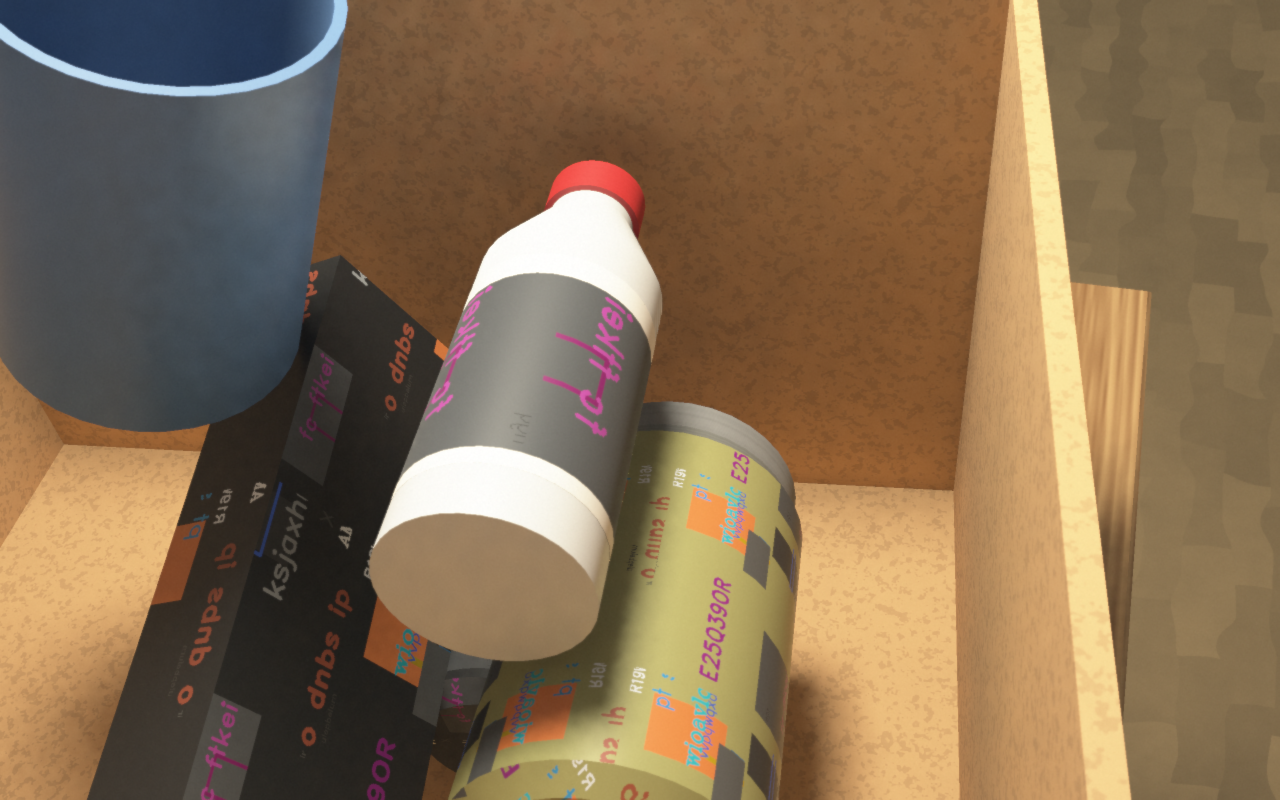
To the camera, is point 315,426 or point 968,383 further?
point 968,383

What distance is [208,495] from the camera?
37.6 centimetres

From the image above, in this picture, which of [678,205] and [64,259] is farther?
[678,205]

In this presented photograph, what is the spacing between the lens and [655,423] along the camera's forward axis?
39.7cm

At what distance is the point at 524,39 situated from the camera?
1.333ft

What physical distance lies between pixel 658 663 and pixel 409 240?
0.21m

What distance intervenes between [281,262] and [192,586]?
0.09m

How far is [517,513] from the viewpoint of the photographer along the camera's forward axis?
28.5 centimetres

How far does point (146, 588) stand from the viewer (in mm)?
525

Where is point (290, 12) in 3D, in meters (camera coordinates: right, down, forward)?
(-0.090, -0.100, 0.339)

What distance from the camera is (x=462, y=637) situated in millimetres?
315

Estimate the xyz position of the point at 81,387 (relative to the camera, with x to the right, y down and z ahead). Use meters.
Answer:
(-0.145, -0.003, 0.343)

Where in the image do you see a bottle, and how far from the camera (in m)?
[529,433], 0.302 m

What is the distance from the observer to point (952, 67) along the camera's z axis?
0.39 metres

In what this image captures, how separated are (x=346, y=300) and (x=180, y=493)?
0.663 ft

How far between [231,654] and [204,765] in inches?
1.12

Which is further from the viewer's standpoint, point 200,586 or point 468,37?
point 468,37

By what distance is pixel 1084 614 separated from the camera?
22.0 cm
